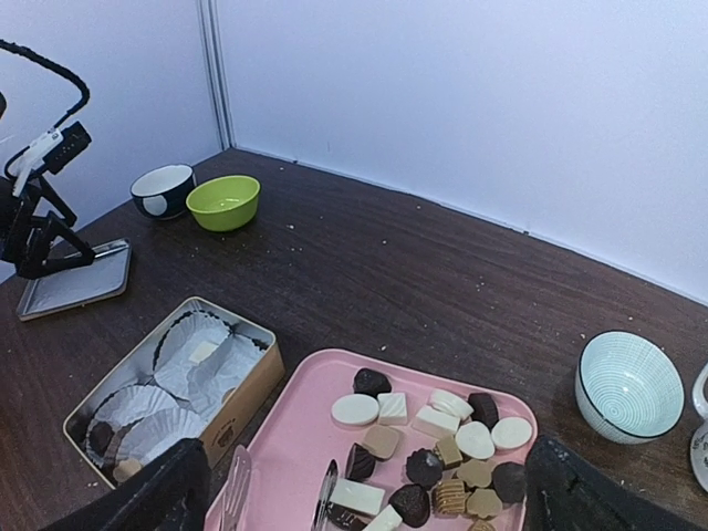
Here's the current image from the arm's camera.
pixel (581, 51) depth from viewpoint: 367 mm.
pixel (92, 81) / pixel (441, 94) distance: 629 mm.
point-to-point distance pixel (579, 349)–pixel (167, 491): 398 mm.
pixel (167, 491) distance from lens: 70 mm.
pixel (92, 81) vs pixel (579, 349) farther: Pixel (92, 81).
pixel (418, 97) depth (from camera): 541 mm.
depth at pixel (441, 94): 516 mm.
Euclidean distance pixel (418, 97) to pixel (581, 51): 258 mm.
